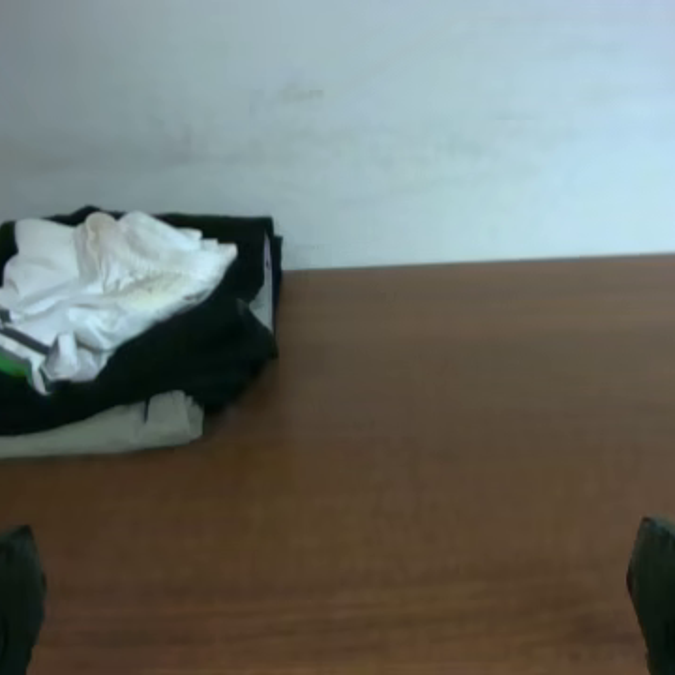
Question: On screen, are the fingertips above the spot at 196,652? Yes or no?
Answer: Yes.

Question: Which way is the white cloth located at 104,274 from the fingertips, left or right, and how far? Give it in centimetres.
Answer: That's 18.2 centimetres left.

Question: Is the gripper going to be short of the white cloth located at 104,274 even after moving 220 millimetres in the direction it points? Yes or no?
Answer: yes

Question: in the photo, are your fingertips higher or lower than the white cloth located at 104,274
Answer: In the photo, the fingertips appear lower than the white cloth located at 104,274.

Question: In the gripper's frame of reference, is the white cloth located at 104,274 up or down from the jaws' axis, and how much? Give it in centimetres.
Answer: It's 8.8 centimetres down in the gripper's frame.

